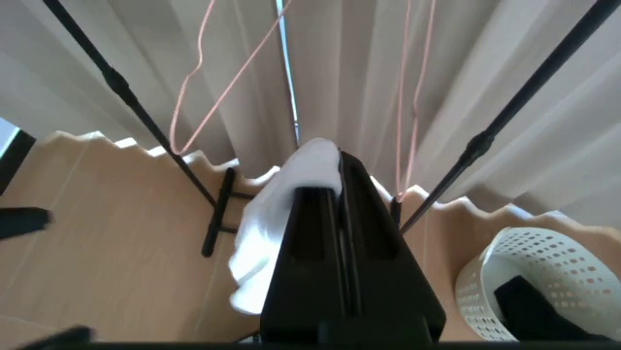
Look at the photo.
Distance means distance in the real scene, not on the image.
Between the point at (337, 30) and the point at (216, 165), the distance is 1.00 m.
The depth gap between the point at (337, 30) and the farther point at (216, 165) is 0.83 m.
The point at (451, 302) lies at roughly 1.23 m from the camera.
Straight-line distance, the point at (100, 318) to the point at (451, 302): 1.38 m.
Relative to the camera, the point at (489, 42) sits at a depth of 0.60 m.
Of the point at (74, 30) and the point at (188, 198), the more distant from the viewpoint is the point at (188, 198).
